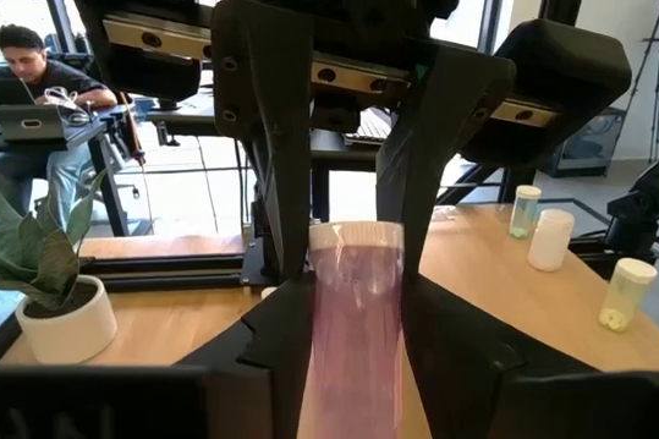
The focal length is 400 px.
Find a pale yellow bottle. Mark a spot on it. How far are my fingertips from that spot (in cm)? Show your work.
Where the fingertips would meet: at (359, 291), depth ~ 11.0 cm
Pale yellow bottle: at (632, 279), depth ~ 31.9 cm
Ahead = object depth - fingertip depth = 31.9 - 11.0 = 20.9 cm
Right of the fingertips ~ 24.3 cm
Down from the fingertips ~ 2.7 cm
Total distance = sqrt(ahead**2 + right**2 + down**2) = sqrt(20.9**2 + 24.3**2 + 2.7**2) = 32.2 cm
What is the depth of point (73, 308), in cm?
51.6
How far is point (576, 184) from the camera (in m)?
3.250
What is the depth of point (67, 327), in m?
0.481
